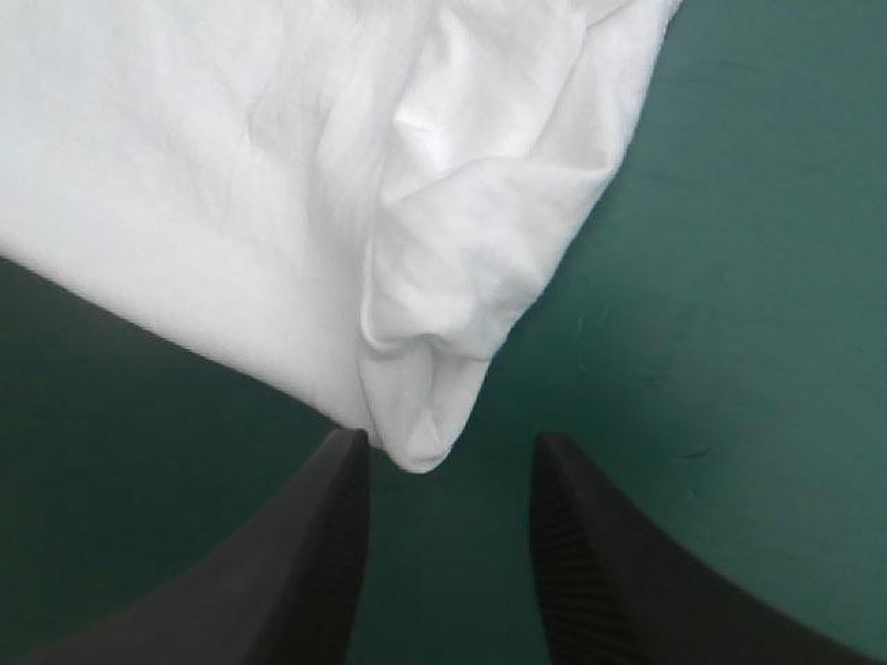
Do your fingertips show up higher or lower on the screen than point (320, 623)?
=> In the photo, the fingertips appear higher than point (320, 623).
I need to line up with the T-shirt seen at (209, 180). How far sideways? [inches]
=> From here, 2.7 in left.
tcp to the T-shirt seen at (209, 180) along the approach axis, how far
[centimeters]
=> 9.5 cm from the fingertips.
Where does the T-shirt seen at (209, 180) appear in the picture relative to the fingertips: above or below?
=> The T-shirt seen at (209, 180) appears above the fingertips in the picture.
